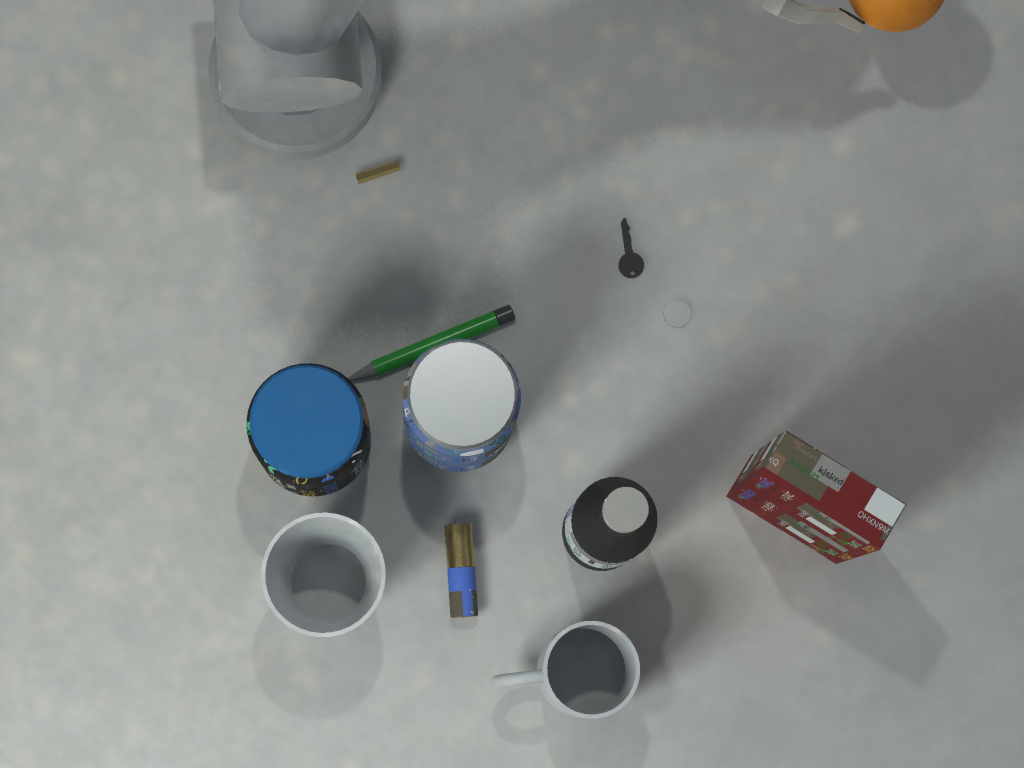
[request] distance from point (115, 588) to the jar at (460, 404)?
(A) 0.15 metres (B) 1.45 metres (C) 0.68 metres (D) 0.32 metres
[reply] (D)
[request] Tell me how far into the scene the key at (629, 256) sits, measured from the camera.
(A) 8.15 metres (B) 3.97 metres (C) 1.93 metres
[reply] (C)
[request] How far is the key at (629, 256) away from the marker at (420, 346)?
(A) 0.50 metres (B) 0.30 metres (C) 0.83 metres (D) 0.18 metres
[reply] (D)
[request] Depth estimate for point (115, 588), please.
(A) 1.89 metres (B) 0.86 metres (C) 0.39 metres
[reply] (A)
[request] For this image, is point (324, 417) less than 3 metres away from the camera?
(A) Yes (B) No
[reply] (A)
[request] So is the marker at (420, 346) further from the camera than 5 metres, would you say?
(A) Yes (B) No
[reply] (B)
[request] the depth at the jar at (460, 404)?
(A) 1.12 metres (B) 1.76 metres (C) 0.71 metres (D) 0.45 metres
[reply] (B)
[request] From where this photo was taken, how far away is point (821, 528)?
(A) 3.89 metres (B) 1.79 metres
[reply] (B)
